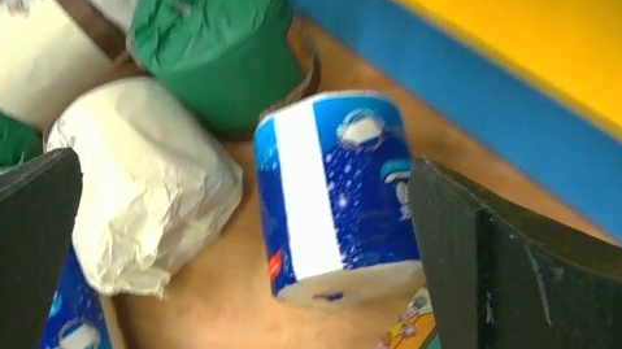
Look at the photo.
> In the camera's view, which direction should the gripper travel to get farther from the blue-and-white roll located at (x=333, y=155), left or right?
left
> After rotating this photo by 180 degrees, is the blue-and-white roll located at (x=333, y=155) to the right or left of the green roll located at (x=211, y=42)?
left
